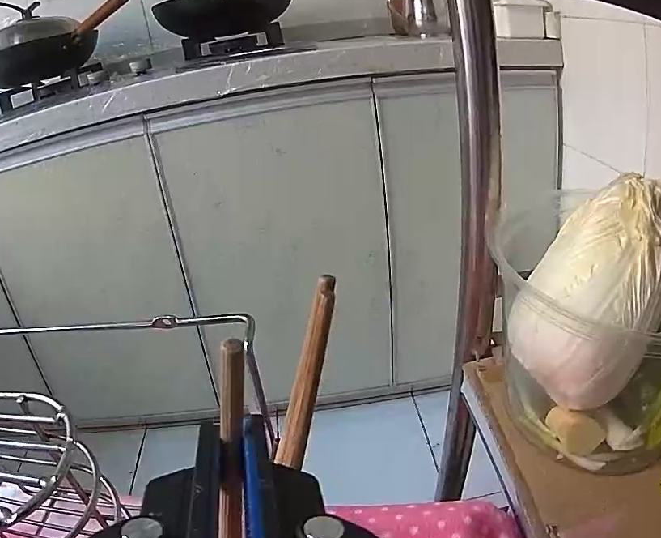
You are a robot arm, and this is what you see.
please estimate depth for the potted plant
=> I can't see the potted plant here.
I'm trying to figure out if the surface at (426, 394) or the cabbage tub is closer to the camera. Which?
=> The nearer one is the cabbage tub.
From where the camera is, is the steel shelf post at (470, 176) the more distant one compared to the surface at (181, 93)?
=> No
What's the camera depth reading for the surface at (358, 292)?
=> It's 99.0 cm away.
